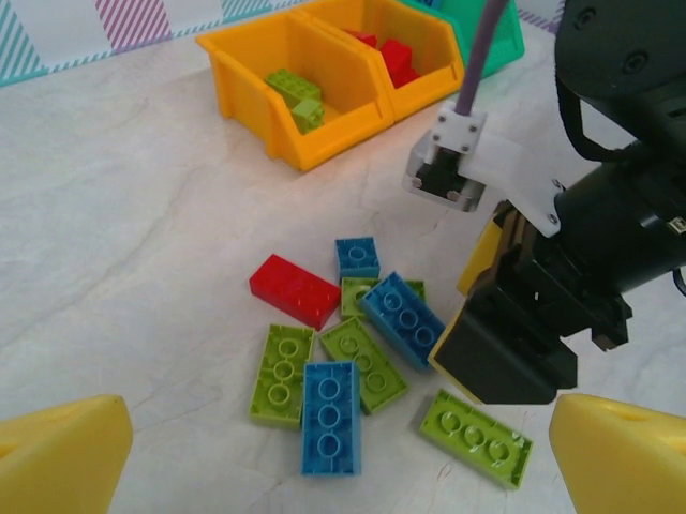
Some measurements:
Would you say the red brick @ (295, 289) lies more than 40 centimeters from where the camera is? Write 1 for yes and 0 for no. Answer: 0
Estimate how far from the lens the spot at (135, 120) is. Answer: 46.3 centimeters
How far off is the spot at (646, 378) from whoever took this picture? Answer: 29.9 centimeters
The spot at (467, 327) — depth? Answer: 19.2 centimeters
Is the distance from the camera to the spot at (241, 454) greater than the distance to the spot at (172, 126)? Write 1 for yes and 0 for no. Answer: 0
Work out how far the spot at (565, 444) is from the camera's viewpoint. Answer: 8.8 centimeters
